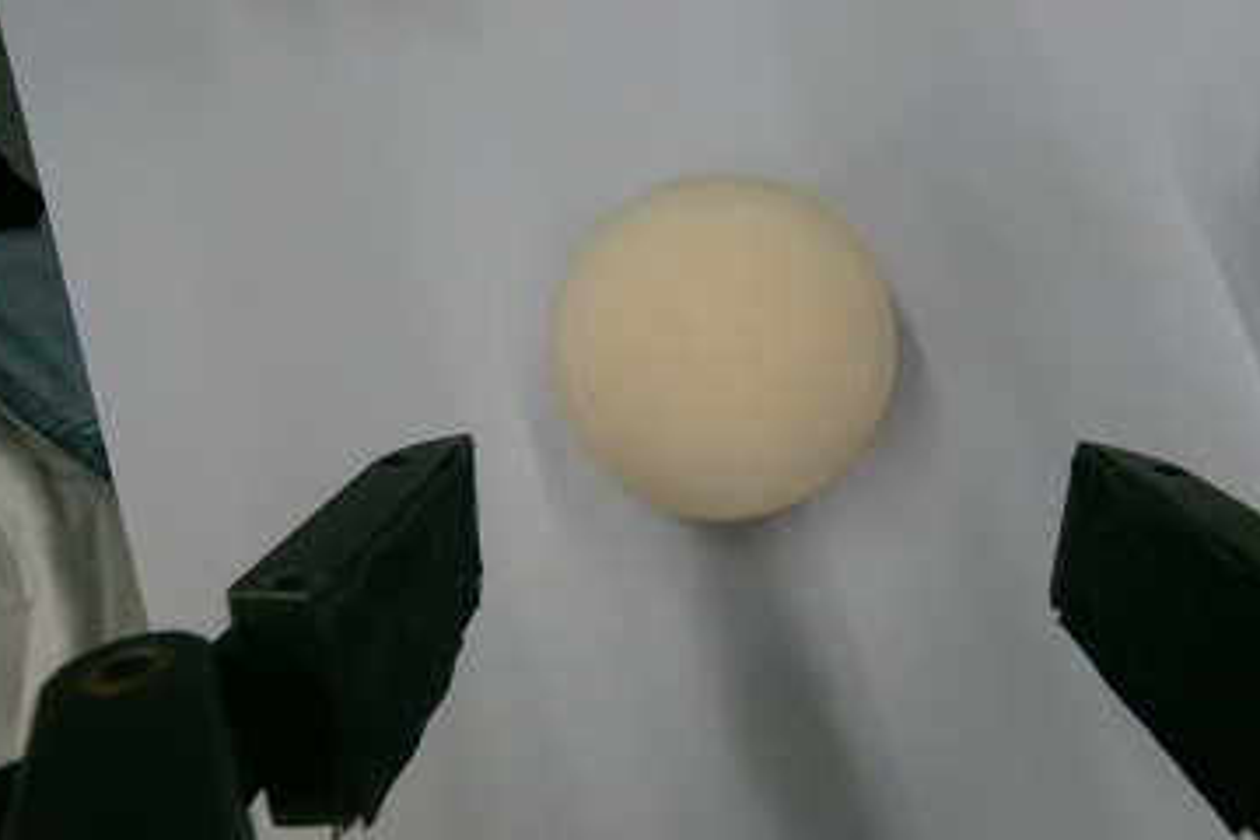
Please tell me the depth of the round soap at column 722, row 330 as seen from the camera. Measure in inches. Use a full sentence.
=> The range from the camera to the round soap at column 722, row 330 is 5.3 in.
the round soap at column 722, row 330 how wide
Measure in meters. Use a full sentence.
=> The width across the round soap at column 722, row 330 works out to 0.062 m.
